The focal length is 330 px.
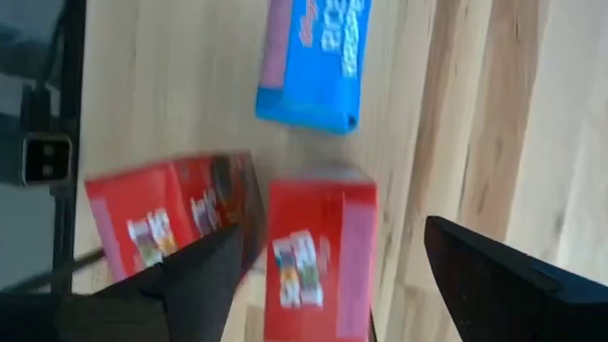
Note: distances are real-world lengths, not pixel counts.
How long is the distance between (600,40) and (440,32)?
0.411ft

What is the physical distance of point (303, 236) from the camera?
12.6cm

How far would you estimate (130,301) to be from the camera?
0.054 m

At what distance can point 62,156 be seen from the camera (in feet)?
0.967

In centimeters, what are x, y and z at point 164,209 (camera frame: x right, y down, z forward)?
(-5.6, 1.5, 12.9)

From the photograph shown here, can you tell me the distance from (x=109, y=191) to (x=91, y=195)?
1.0cm

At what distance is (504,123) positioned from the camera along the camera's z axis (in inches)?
10.80

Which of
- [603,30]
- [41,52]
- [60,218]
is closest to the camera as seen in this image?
[603,30]

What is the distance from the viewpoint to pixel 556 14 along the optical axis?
0.868 ft

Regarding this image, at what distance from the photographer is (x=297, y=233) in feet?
0.416

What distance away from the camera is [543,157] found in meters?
0.273

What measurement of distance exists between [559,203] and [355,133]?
183 mm

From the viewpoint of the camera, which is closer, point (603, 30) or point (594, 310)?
point (594, 310)

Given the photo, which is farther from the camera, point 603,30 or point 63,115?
point 63,115

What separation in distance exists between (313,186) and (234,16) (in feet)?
0.618

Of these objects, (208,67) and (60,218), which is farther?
(60,218)

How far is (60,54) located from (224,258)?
32.9cm

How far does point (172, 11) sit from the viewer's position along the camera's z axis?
0.849ft

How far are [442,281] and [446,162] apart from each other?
0.211 meters

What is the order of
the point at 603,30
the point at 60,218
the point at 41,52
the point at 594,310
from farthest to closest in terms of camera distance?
1. the point at 60,218
2. the point at 41,52
3. the point at 603,30
4. the point at 594,310

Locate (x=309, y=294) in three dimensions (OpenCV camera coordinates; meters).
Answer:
(0.002, 0.049, 0.127)

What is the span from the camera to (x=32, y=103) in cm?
28.1

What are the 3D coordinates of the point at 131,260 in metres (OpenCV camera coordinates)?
(-0.069, 0.036, 0.130)
